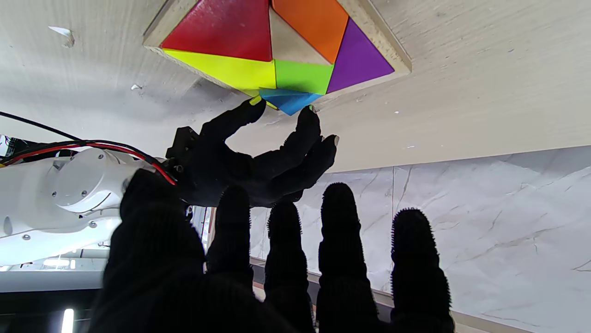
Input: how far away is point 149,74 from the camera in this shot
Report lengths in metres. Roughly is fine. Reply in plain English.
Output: The range from the camera to point 149,74 is 0.28 m.
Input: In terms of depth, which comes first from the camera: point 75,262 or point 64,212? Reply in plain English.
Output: Out of point 75,262 and point 64,212, closest to the camera is point 64,212.
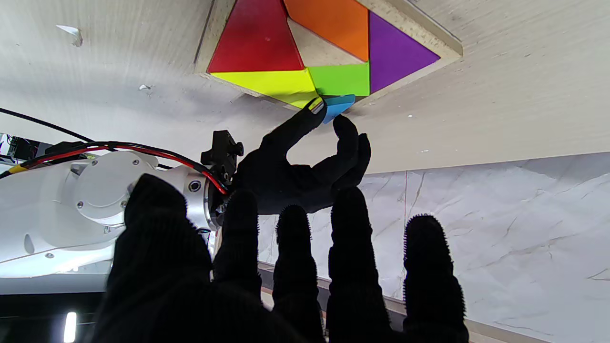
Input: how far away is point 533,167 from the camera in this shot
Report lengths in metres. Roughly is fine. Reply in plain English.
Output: The range from the camera to point 533,167 is 0.43 m.
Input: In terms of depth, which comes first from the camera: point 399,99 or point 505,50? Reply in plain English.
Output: Out of point 399,99 and point 505,50, closest to the camera is point 505,50.
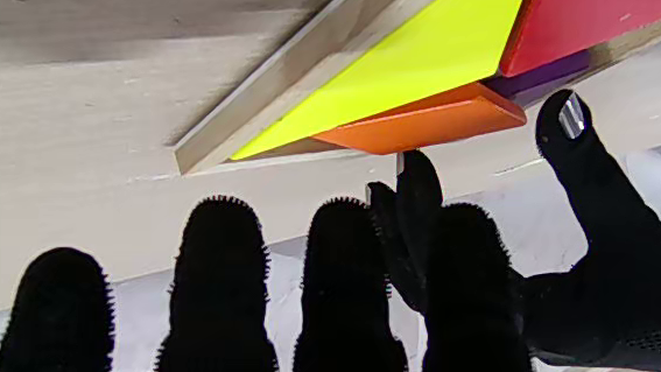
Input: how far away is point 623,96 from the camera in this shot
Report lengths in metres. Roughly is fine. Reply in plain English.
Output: The range from the camera to point 623,96 is 0.41 m.
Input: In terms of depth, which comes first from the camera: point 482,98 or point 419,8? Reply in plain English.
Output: Out of point 482,98 and point 419,8, closest to the camera is point 419,8.
